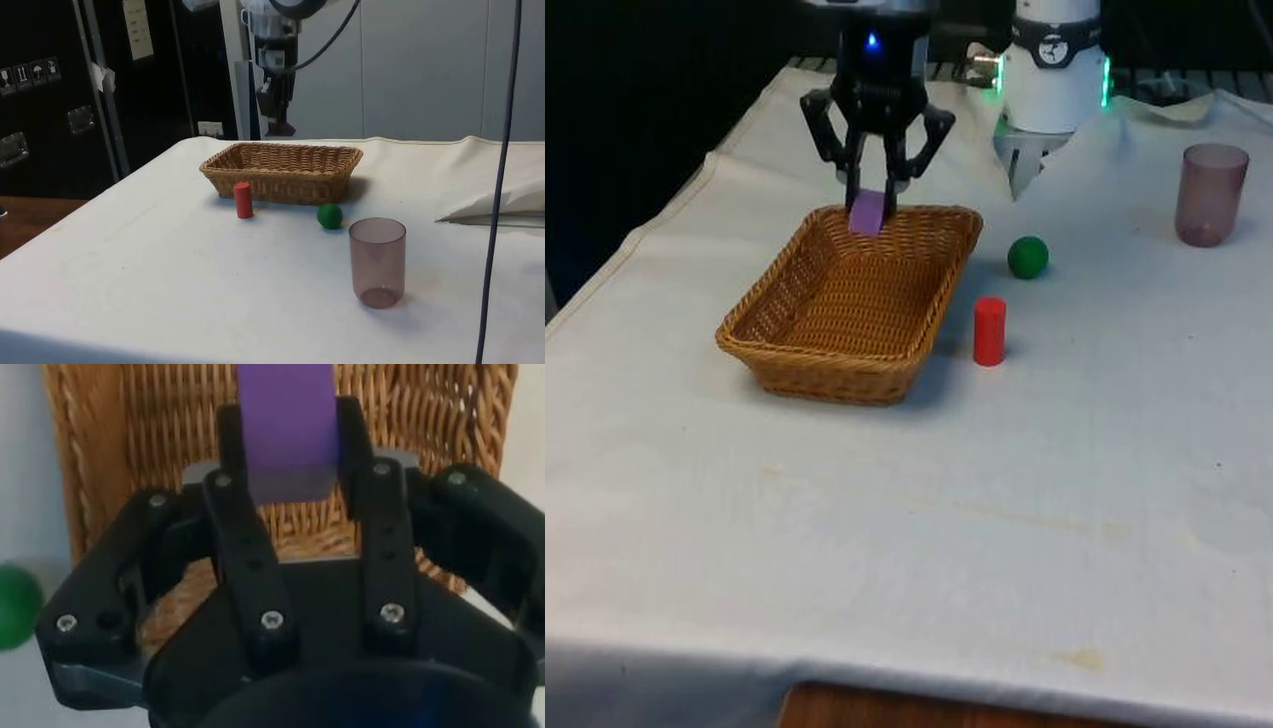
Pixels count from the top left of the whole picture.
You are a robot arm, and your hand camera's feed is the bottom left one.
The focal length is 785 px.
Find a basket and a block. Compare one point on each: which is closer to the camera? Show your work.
Basket: at (432, 389), depth ≈ 35.3 cm
Block: at (286, 414), depth ≈ 20.6 cm
Depths: 20.6 < 35.3
Closer: block
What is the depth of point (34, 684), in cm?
47.4
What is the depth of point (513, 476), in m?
0.418
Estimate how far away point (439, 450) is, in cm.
36.2
